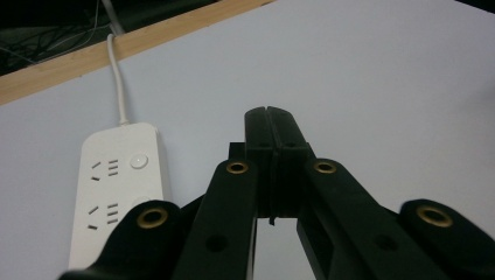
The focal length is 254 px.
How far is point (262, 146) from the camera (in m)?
0.087
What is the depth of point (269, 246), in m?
0.207
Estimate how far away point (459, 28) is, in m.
0.401
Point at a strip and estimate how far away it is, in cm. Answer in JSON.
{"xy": [119, 187], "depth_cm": 20.6}
